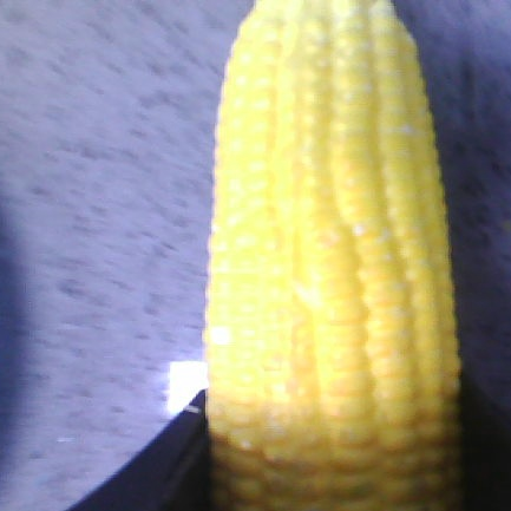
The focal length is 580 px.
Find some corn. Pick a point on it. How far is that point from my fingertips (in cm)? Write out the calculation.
Where the fingertips would meet: at (341, 429), depth ≈ 11.7 cm
Corn: at (332, 327), depth ≈ 8.9 cm
Forward = object depth - fingertip depth = 8.9 - 11.7 = -2.8 cm
Right of the fingertips ≈ -0.2 cm
Down from the fingertips ≈ -2.3 cm
Straight-line distance = sqrt(forward^2 + right^2 + down^2) = sqrt((-2.8)^2 + (-0.2)^2 + (-2.3)^2) = 3.6 cm
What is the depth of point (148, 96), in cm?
16.4
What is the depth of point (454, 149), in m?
0.14
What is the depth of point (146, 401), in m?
0.16
